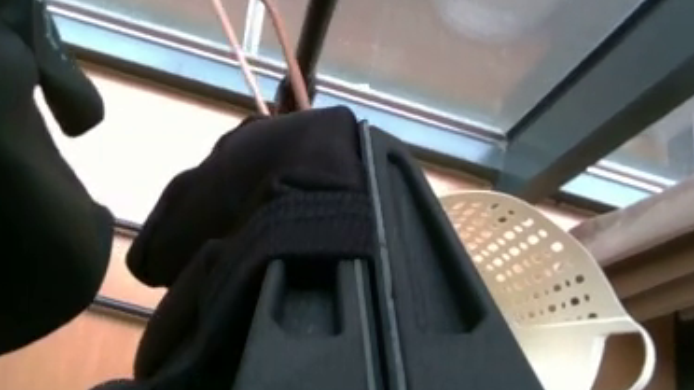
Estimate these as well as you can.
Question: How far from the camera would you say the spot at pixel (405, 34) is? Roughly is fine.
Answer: 4 feet

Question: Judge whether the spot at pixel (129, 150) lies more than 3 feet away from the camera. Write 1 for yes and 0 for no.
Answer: 1

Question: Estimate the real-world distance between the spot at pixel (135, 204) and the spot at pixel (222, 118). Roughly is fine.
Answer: 1 foot

